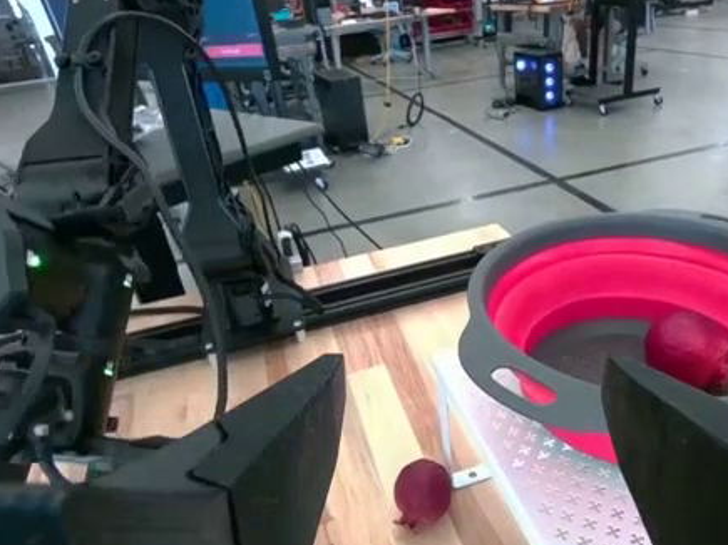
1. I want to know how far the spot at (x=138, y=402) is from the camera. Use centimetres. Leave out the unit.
64.1
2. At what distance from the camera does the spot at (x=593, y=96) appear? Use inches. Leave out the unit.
178.4
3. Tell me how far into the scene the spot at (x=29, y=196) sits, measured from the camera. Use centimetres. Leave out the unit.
35.9
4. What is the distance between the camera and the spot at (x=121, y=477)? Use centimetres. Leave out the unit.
6.3
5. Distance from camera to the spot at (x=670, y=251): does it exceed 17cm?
yes
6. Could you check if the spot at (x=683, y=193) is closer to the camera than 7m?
yes
